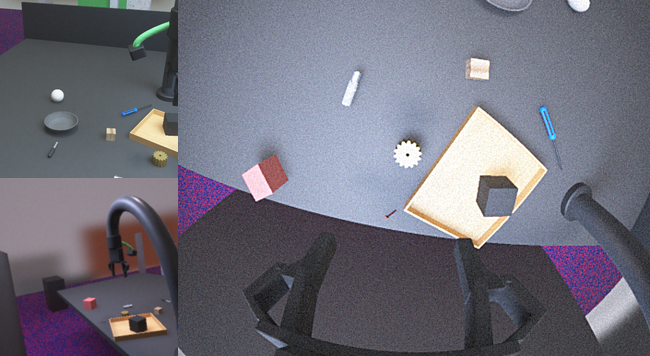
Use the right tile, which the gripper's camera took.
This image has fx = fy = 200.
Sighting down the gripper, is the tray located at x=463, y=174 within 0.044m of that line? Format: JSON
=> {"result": false}
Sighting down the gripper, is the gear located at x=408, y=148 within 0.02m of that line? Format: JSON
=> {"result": true}
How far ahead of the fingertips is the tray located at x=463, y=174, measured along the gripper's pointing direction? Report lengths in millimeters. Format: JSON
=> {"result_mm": 196}
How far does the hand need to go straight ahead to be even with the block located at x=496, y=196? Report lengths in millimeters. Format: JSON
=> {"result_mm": 147}
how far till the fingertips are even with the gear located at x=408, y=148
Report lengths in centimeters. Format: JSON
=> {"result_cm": 17.6}
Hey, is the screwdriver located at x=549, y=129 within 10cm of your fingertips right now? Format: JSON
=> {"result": false}
